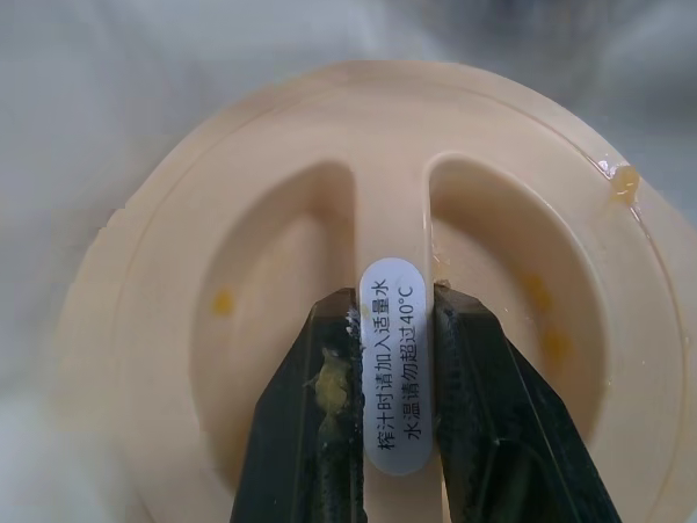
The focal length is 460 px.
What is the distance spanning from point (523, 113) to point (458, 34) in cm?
7.7

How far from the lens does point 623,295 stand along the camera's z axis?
104 millimetres

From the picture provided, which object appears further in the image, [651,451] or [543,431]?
[651,451]

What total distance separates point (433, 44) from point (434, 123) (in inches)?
3.32

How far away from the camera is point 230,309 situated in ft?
0.35

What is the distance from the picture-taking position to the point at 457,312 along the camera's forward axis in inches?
3.10

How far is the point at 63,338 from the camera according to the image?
0.10 metres

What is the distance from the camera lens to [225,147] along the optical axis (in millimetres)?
111

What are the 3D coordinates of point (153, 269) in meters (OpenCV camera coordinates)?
(-0.043, 0.002, 0.100)

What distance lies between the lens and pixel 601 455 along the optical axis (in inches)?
3.67

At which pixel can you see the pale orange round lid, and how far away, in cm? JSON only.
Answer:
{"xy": [498, 253], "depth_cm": 12.1}

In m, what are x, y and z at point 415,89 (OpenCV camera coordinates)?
(0.017, -0.044, 0.117)

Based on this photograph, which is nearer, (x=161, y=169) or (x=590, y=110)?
(x=161, y=169)

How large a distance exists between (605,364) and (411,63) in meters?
0.09

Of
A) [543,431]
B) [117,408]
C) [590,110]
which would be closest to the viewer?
[543,431]

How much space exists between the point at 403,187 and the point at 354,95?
2.9cm

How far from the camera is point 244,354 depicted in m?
0.11

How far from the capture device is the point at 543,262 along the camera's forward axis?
114 mm
